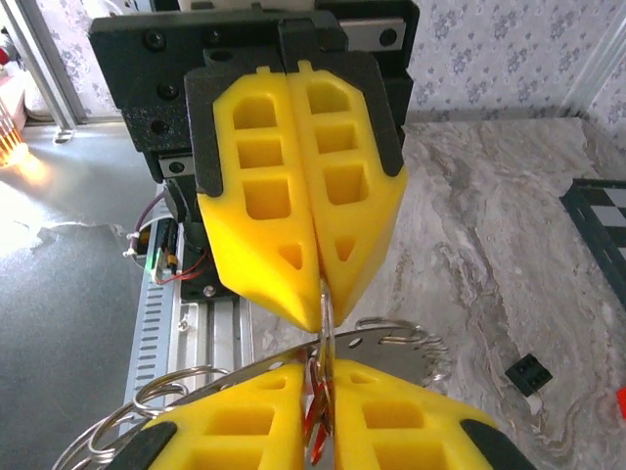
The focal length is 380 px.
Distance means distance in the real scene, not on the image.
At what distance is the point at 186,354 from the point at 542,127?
2.531 ft

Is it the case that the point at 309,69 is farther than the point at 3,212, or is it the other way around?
the point at 3,212

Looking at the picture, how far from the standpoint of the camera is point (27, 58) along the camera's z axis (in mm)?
580

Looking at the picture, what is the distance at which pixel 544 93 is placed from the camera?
0.811 m

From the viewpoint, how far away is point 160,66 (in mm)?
114

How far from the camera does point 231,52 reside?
0.112 meters

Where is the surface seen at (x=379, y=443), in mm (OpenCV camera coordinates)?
(10, 32, 58)

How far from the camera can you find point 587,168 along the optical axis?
26.77 inches

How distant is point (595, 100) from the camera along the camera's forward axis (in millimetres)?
801

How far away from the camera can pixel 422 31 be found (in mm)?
668

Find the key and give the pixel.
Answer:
[312, 423]

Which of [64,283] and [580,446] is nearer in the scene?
[580,446]

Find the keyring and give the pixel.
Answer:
(392,335)

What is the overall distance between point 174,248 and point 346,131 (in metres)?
0.463

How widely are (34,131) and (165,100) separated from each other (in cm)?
70.6

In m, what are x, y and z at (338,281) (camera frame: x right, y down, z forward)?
(0.005, 0.010, 0.085)

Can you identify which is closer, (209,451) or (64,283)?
(209,451)

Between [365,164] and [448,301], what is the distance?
43.0 cm

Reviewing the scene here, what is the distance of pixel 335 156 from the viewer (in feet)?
0.306
